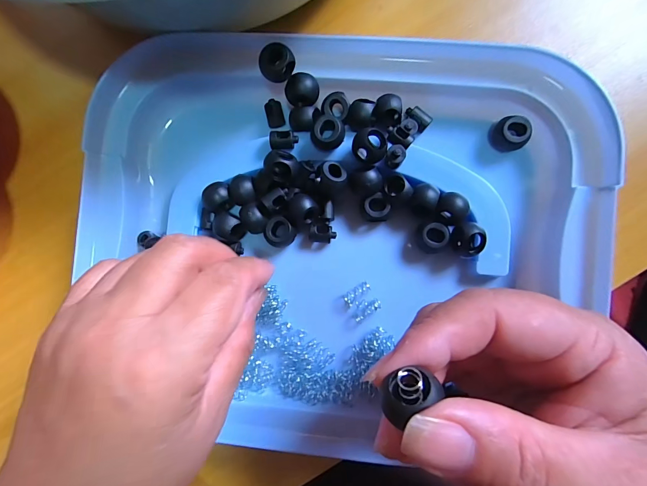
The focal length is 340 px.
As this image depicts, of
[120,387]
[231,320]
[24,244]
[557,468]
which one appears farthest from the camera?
[24,244]

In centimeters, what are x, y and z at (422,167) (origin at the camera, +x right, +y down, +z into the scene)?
(5.8, -4.4, 19.7)

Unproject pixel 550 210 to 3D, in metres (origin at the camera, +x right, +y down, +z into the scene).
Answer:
(0.120, -0.017, 0.179)

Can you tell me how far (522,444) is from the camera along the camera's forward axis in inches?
3.37

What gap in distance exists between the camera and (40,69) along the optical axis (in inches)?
8.53

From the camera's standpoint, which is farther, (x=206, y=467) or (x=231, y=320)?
(x=206, y=467)

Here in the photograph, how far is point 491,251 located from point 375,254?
0.06m

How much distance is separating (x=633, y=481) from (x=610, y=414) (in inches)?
0.63

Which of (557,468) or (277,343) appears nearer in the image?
(557,468)

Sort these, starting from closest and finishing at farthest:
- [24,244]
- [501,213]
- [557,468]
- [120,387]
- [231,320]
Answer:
1. [557,468]
2. [120,387]
3. [231,320]
4. [501,213]
5. [24,244]

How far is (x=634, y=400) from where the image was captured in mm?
96

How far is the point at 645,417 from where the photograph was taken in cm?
9.5

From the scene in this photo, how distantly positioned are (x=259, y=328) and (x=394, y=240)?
0.297ft

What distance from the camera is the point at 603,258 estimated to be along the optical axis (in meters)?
0.16

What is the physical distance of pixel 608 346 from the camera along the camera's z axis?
99mm

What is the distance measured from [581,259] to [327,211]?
12.8 cm

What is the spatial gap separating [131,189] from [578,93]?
0.23 metres

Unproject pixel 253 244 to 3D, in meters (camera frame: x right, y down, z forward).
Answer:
(-0.041, 0.001, 0.199)

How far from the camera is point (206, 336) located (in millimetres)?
121

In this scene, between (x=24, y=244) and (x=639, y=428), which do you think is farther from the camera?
(x=24, y=244)

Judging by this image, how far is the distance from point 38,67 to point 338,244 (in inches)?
8.74

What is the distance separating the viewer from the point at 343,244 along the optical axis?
0.631 feet

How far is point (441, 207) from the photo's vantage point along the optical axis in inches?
6.95
